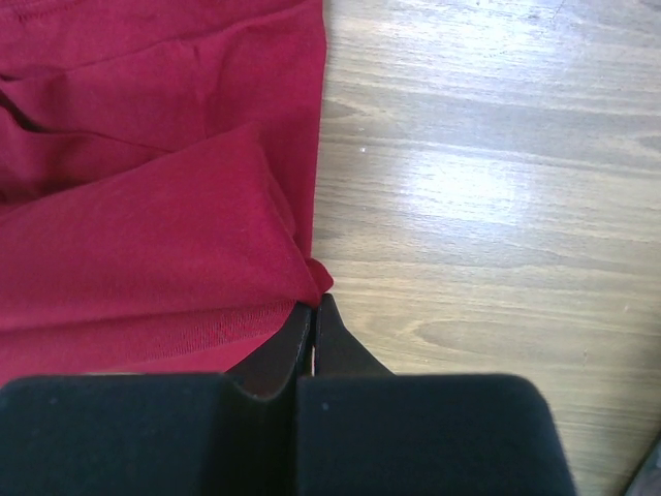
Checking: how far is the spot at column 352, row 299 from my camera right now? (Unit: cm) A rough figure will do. It's about 27 centimeters away.
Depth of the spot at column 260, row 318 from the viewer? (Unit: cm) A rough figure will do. About 16 centimeters from the camera.
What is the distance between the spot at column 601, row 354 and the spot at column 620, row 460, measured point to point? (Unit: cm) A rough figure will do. Straight line: 13 centimeters.
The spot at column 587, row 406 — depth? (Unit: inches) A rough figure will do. Roughly 12 inches from the viewpoint.
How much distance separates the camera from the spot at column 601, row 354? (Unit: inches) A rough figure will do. Its depth is about 11 inches.
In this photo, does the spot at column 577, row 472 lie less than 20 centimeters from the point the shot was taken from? No
